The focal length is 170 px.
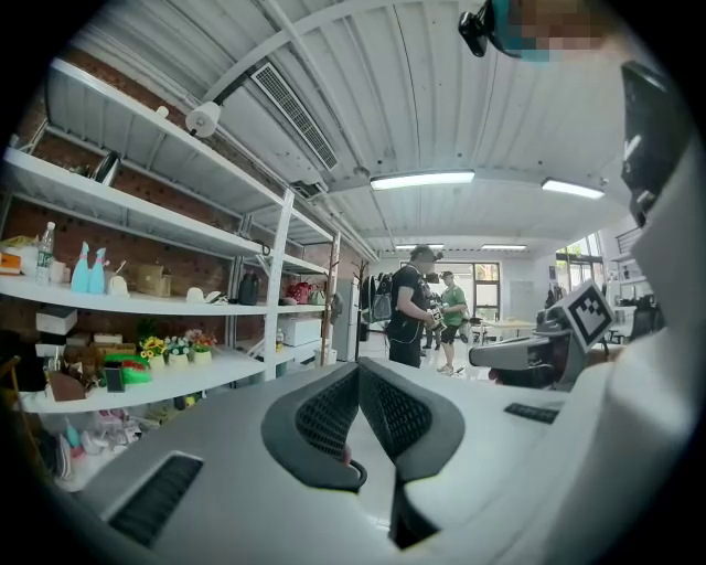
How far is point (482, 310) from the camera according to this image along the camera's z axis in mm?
4835

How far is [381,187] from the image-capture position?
1.844 meters

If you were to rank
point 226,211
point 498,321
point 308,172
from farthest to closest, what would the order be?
1. point 498,321
2. point 308,172
3. point 226,211

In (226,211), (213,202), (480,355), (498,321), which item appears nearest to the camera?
(480,355)

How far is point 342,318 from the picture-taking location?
110.67 inches

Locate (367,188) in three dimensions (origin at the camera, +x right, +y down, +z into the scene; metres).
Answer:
(0.144, -1.348, 2.138)

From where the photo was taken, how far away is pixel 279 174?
1715mm

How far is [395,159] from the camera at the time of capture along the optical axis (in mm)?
1809

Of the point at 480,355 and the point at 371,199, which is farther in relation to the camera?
the point at 371,199

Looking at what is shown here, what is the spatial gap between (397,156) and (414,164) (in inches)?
10.66

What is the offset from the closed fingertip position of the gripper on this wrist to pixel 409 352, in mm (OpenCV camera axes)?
(388, 464, 1074)

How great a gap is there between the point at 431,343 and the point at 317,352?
339.3 cm

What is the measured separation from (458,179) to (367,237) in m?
2.721

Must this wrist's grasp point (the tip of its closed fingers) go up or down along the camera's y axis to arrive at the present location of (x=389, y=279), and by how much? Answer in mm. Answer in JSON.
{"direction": "up", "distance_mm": 92}

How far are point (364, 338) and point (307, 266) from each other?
10.408ft

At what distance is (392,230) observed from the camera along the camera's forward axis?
3.931 metres

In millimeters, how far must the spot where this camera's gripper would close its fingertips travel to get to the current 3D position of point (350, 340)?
2900

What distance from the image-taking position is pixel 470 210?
2.726 meters

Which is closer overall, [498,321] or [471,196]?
[471,196]

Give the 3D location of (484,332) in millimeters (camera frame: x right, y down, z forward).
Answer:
(3389, 1288, 3731)

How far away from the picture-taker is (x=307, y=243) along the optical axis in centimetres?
224.6

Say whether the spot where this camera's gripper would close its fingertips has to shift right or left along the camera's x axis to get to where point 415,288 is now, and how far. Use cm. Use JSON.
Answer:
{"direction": "right", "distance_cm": 43.7}

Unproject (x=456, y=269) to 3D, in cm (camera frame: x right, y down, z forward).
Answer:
(331.1, -49.4, 512.7)

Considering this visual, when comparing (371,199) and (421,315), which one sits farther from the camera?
(371,199)

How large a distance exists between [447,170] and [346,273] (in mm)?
3090

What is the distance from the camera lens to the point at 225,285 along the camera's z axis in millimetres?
1362

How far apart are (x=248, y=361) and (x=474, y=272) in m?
6.264
